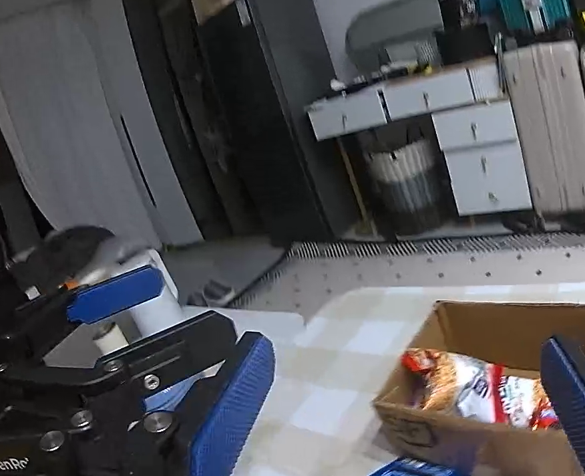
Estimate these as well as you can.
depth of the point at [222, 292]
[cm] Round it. 235
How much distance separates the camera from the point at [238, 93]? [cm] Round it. 227
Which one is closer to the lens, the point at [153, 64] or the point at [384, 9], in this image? point at [384, 9]
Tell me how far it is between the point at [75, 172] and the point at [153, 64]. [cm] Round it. 122
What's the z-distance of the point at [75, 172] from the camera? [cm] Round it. 328
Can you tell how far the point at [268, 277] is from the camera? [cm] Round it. 234
